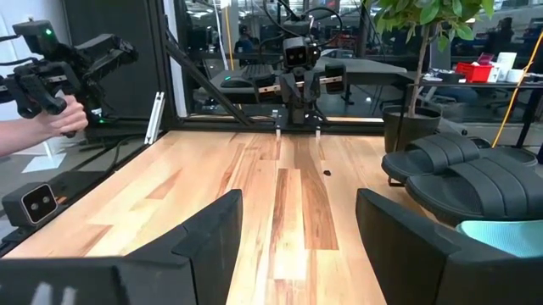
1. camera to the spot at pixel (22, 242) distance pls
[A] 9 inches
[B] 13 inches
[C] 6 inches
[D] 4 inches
[B] 13 inches
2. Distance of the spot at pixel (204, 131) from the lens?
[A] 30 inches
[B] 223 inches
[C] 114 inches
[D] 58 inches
[A] 30 inches
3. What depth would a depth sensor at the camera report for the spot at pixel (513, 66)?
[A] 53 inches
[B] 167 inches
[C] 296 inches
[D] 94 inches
[D] 94 inches
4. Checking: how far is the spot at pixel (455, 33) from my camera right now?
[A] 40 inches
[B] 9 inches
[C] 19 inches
[C] 19 inches
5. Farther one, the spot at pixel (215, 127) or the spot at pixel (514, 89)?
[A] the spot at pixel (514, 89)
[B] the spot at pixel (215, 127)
[A] the spot at pixel (514, 89)
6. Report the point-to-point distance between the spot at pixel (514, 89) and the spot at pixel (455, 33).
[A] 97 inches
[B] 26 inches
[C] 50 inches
[A] 97 inches
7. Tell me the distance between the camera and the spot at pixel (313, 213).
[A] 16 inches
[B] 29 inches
[A] 16 inches
